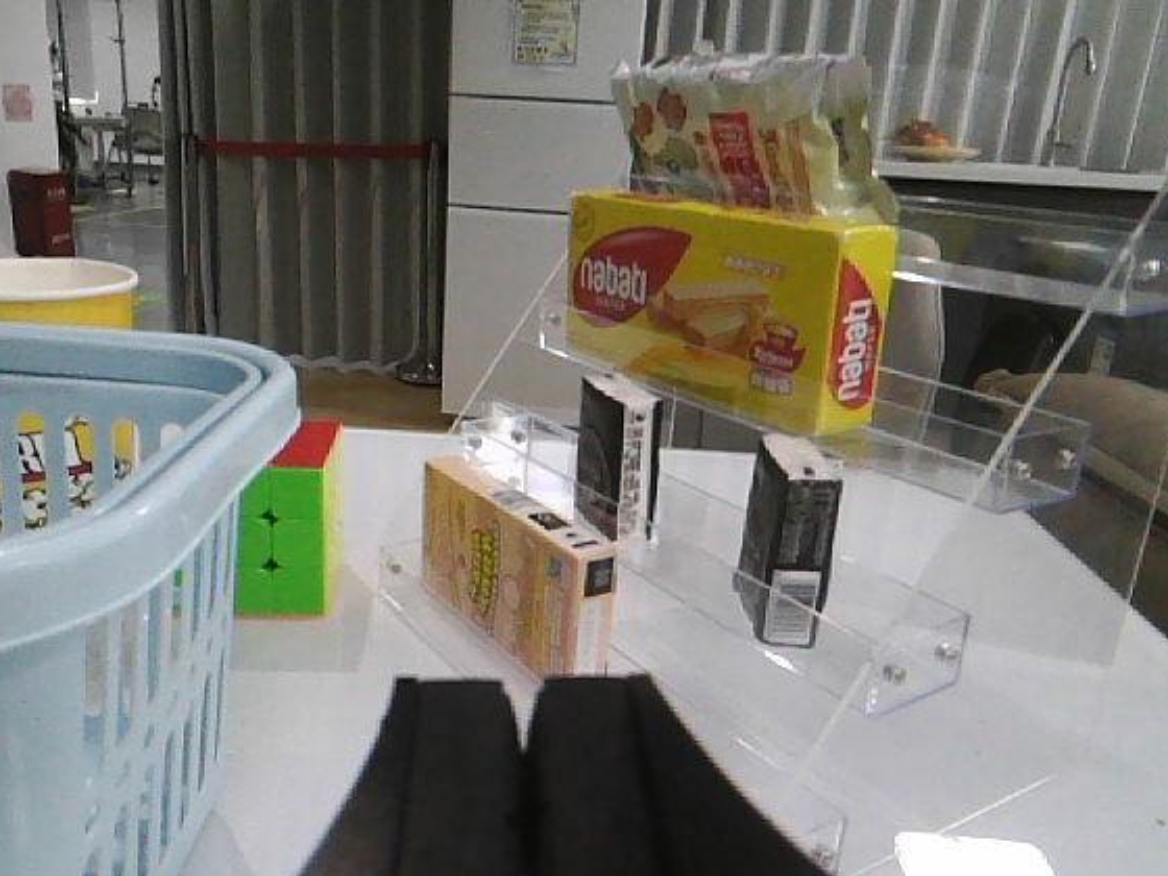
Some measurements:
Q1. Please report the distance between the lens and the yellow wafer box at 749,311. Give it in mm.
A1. Somewhere near 480 millimeters.

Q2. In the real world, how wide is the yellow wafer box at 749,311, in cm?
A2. Probably around 9.3 centimeters.

